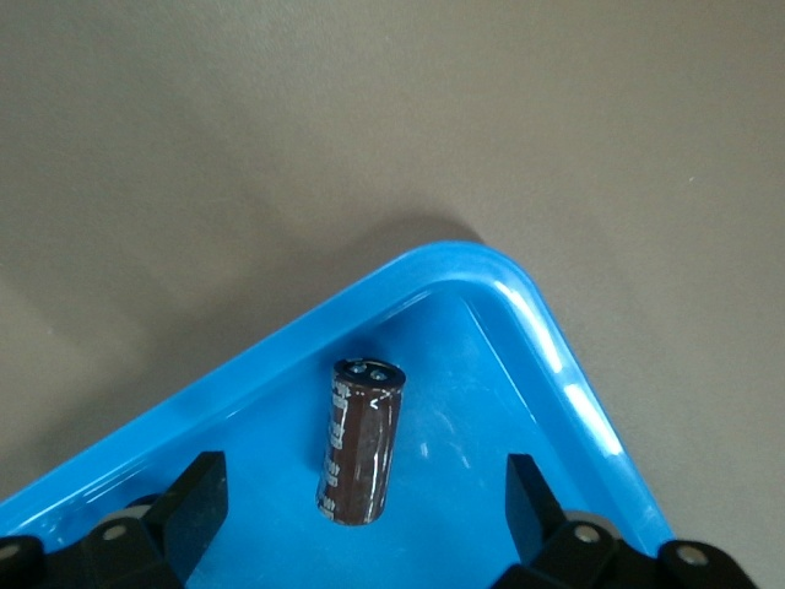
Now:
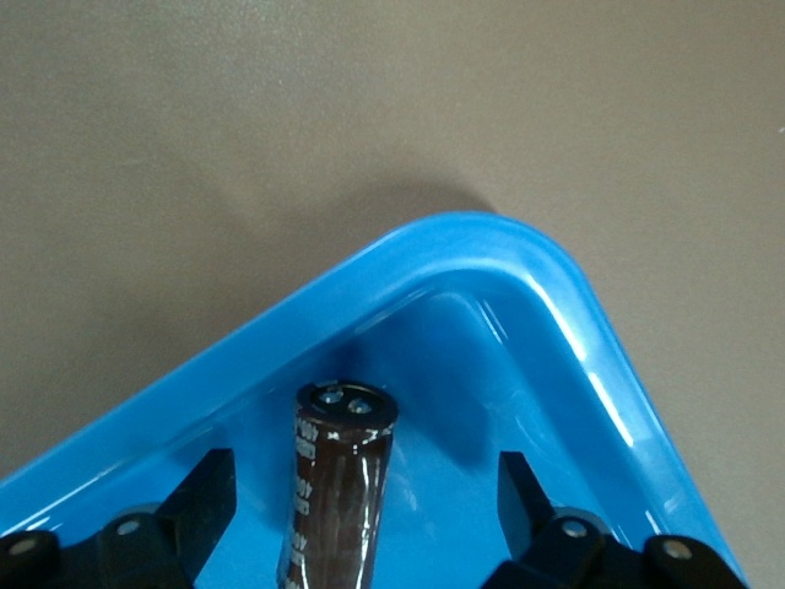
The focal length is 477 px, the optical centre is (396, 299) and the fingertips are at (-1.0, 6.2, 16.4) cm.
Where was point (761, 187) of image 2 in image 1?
[677, 221]
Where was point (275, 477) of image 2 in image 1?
[314, 426]
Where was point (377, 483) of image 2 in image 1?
[389, 428]
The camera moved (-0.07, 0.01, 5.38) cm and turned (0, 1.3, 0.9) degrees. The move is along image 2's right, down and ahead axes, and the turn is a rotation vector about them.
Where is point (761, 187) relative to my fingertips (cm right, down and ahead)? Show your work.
Match in image 1: (677, 221)
Lens distortion: small
With the camera's turn undone = (677, 221) rotated by (0, -1.3, -0.9) degrees = (661, 218)
Parallax in x = 661 − 761 = -100 px
Pixels from centre = 661 − 396 = 265 px
Depth = (focal length × move right − pixels from centre × move ahead) ÷ parallax = (477 × (-0.07) − 265 × 5.38) ÷ (-100) = (-33.39 − 1425.7) ÷ (-100) = -1459.09 ÷ (-100) = 14.6 cm
Right of the camera = (x − centre x) × depth ÷ focal length = (761 − 396) × 14.6 ÷ 477 = 11.2 cm
Down from the camera = (y − centre y) × depth ÷ focal length = (187 − 299) × 14.6 ÷ 477 = -3.4 cm
From the fingertips = (right, down, depth) − fingertips = (11.2, -3.4, 14.6) − (-1.0, 6.2, 16.4) = (12.2, -9.6, -1.8) cm
Between the fingers? no
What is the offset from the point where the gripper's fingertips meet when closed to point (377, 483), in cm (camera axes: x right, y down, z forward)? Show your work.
Match in image 1: (389, 428)
Lens distortion: small
With the camera's turn undone = (389, 428) rotated by (0, -1.3, -0.9) degrees = (380, 428)
Parallax in y = 428 − 483 = -55 px
Pixels from centre = 428 − 299 = 129 px
Depth = (focal length × move down − pixels from centre × move ahead) ÷ parallax = (477 × 0.01 − 129 × 5.38) ÷ (-55) = (4.77 − 694.02) ÷ (-55) = -689.25 ÷ (-55) = 12.5 cm
Right of the camera = (x − centre x) × depth ÷ focal length = (377 − 396) × 12.5 ÷ 477 = -0.5 cm
Down from the camera = (y − centre y) × depth ÷ focal length = (483 − 299) × 12.5 ÷ 477 = 4.8 cm
From the fingertips = (right, down, depth) − fingertips = (-0.5, 4.8, 12.5) − (-1.0, 6.2, 16.4) = (0.5, -1.4, -3.9) cm
Between the fingers? maybe
